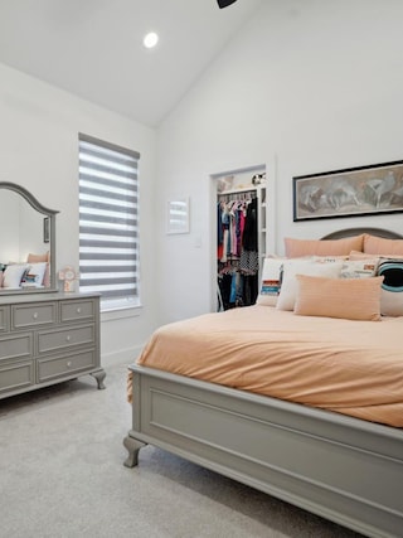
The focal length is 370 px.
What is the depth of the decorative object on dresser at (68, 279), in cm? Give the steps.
Edges: (68, 266), (68, 292)
True span ≈ 24.4 cm
Span in the image = 292 - 266 = 26 px
Depth = focal length * true span / span in the image = 370 * 24.4 / 26 = 347.2 cm
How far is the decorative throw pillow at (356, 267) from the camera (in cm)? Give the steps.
Edges: (340, 270), (376, 270)
True span ≈ 24.1 cm
Span in the image = 376 - 340 = 36 px
Depth = focal length * true span / span in the image = 370 * 24.1 / 36 = 247.7 cm
